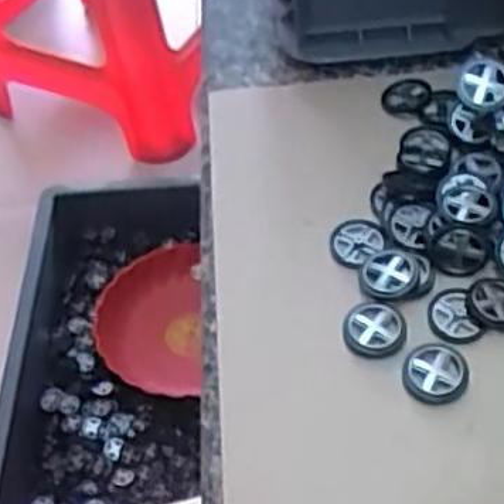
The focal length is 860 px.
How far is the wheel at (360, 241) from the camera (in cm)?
41.2
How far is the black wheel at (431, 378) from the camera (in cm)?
36.3
